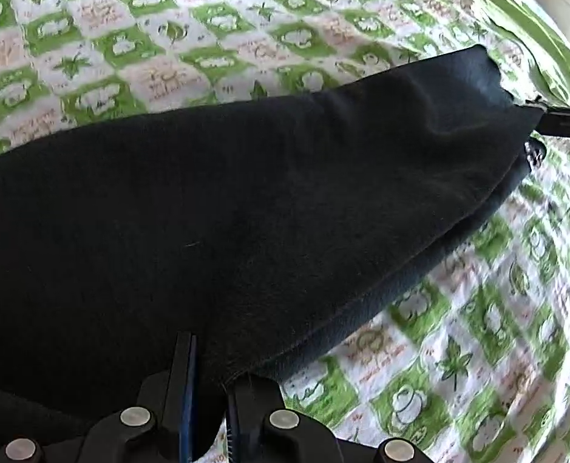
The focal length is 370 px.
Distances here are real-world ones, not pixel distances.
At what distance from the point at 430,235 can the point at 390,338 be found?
6.5cm

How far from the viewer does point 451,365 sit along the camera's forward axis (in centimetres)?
19.4

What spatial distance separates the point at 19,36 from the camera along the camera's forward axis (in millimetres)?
193

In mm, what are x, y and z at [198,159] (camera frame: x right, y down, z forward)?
(-37, -31, 157)

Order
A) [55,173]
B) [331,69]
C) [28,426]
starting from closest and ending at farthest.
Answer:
[28,426]
[55,173]
[331,69]

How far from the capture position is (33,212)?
4.96 inches

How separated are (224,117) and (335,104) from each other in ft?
0.22

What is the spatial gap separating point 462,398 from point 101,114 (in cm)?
26.5

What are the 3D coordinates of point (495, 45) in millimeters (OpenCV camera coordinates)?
(267, -223, 364)

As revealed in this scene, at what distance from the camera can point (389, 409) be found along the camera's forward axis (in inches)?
6.94

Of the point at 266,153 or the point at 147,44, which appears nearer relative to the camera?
the point at 266,153

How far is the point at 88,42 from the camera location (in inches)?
8.28

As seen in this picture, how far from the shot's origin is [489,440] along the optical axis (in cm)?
17.9

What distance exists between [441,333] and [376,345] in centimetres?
4.5

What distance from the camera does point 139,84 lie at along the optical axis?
0.664ft

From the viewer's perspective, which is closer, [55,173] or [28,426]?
[28,426]

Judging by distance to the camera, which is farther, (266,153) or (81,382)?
(266,153)

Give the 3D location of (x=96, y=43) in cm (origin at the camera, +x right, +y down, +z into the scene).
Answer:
(-12.3, -13.4, 21.2)

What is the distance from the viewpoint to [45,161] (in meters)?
0.13

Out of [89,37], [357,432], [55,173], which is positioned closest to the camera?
[55,173]

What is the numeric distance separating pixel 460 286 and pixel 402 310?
47mm

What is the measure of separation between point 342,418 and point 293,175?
0.12 m

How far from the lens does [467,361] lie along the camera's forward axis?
196mm
